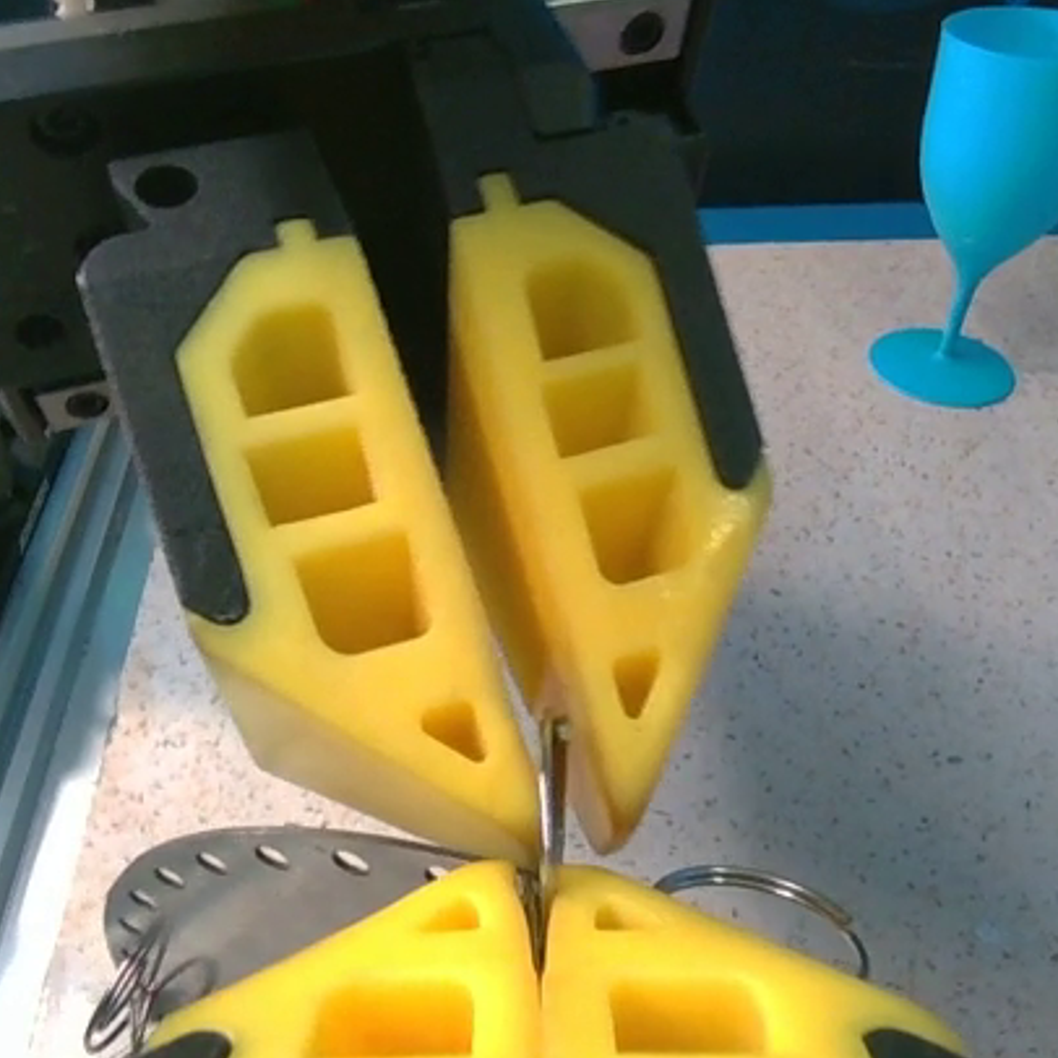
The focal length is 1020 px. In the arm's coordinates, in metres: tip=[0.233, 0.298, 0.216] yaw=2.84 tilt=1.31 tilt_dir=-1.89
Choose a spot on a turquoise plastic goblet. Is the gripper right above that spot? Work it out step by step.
Turquoise plastic goblet: at (1020, 181)
Where the gripper would land: below the image
Error right in the image ~ 0.214 m
Error up in the image ~ 0.385 m
Image right, in the arm's axes = (cos(yaw), sin(yaw)) = (cos(2.84), sin(2.84)) = (-0.955, 0.297)
Image up, in the arm's axes = (-sin(yaw), cos(yaw)) = (-0.297, -0.955)
Move = error right * image right + error up * image up = 0.214 * (-0.955, 0.297) + 0.385 * (-0.297, -0.955) = (-0.319, -0.304) m
New position = tip + move = (0.233, 0.298) + (-0.319, -0.304) = (-0.086, -0.006) m
Distance to move = sqrt((-0.319)**2 + (-0.304)**2) = 0.441 m
Lined up (within 0.02 m)? 0.441 >= 0.02, so no
